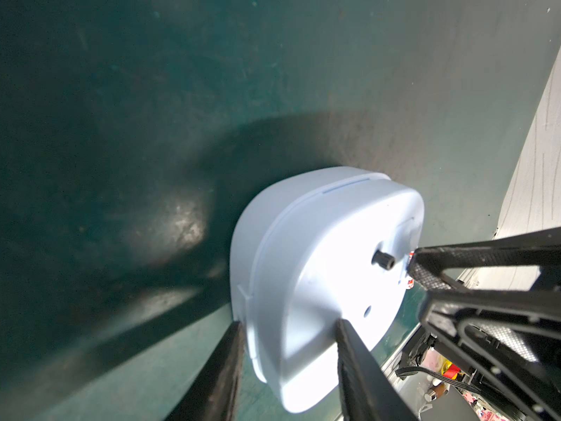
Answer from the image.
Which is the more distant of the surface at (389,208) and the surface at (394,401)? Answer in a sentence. Seen from the camera, of the surface at (389,208) and the surface at (394,401) the further one is the surface at (389,208).
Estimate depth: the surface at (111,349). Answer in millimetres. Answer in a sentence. The surface at (111,349) lies at roughly 80 mm from the camera.
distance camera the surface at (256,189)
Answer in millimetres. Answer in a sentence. In camera coordinates, the surface at (256,189) has a depth of 92 mm.
